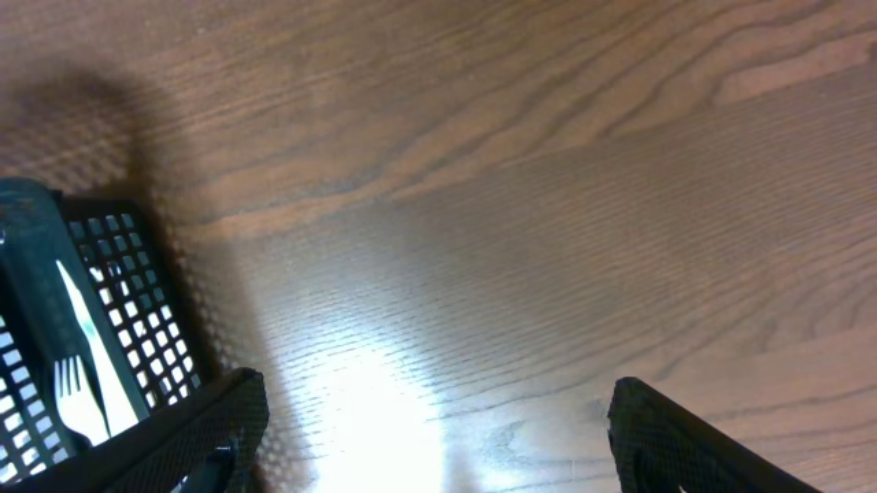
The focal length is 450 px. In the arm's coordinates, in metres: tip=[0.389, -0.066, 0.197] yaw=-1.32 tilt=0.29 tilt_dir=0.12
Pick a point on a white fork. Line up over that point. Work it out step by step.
White fork: pixel (80, 412)
Spot straight below the gripper: (423, 254)
Offset right in the image ≈ -0.234 m
Offset up in the image ≈ -0.109 m
Image right, in the arm's axes = (cos(yaw), sin(yaw)) = (cos(-1.32), sin(-1.32)) = (0.248, -0.969)
Image up, in the arm's axes = (-sin(yaw), cos(yaw)) = (0.969, 0.248)
Move = offset right × image right + offset up × image up = -0.234 × (0.248, -0.969) + (-0.109) × (0.969, 0.248) = (-0.164, 0.200) m
Target = tip + move = (0.389, -0.066) + (-0.164, 0.200) = (0.225, 0.134) m
Distance to move = √((-0.164)² + 0.200²) = 0.259 m
Lined up before the move (within 0.02 m)? 0.259 ≥ 0.02, so no
